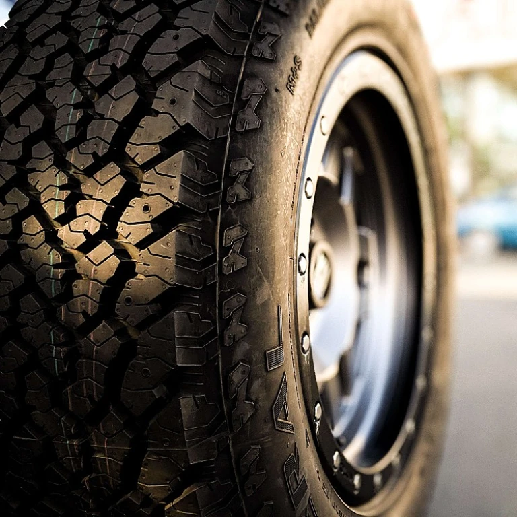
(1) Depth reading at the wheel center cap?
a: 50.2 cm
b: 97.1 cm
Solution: b
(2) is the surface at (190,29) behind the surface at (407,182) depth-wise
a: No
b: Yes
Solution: a
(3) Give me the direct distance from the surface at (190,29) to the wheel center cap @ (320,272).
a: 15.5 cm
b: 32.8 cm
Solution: b
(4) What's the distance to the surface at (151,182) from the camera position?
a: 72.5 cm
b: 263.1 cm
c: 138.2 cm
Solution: a
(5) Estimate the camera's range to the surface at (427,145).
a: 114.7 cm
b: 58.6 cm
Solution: a
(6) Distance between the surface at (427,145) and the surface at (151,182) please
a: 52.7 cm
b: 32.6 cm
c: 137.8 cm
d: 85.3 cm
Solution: a
